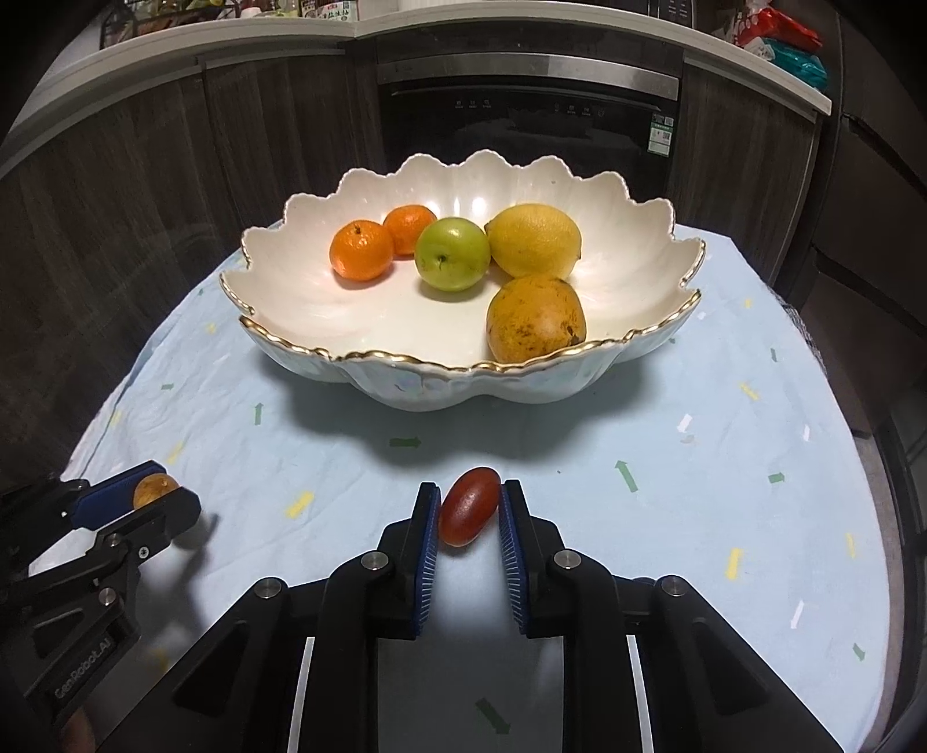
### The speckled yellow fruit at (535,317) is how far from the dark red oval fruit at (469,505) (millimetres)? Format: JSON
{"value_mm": 81}

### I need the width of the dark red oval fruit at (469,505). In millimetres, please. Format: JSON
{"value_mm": 17}

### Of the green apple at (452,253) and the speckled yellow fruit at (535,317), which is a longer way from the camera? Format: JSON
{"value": "green apple"}

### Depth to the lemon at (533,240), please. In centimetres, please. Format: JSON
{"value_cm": 19.5}

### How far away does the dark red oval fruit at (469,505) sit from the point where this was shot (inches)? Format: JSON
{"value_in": 4.5}

